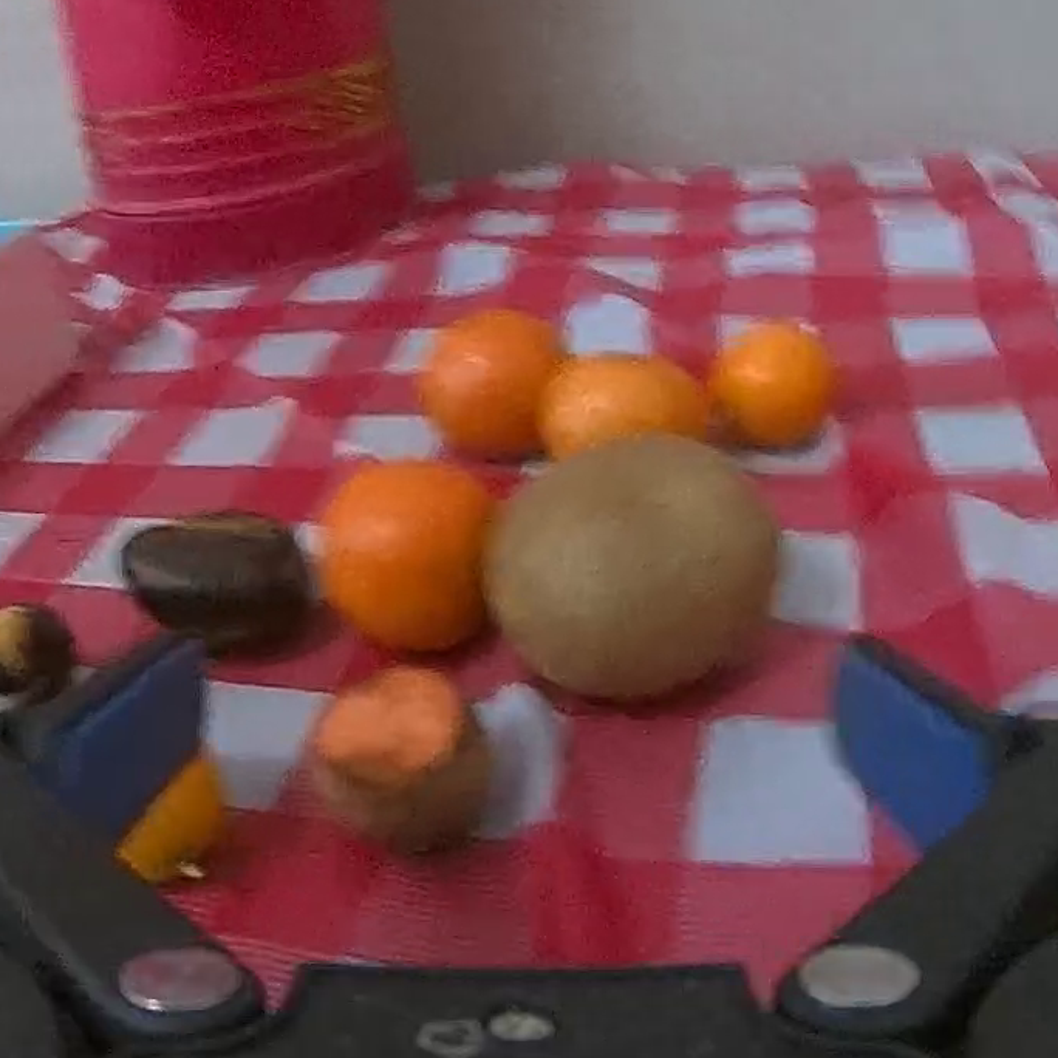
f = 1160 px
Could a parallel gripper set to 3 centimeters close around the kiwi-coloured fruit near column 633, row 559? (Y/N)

N

